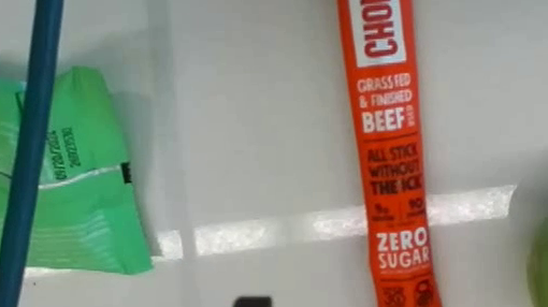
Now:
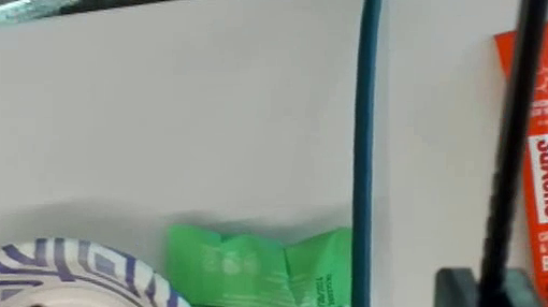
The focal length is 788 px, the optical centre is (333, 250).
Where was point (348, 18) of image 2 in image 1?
out of view
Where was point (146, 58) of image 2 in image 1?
out of view
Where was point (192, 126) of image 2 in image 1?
out of view
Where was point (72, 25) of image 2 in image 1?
out of view
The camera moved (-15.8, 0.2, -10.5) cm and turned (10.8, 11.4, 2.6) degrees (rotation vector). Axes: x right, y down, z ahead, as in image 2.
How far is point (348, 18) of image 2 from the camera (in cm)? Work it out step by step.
Match in image 1: out of view, so can't triangulate
Depth ~ 39.8 cm
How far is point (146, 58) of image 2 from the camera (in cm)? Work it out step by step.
Match in image 1: out of view, so can't triangulate
Depth ~ 38.8 cm
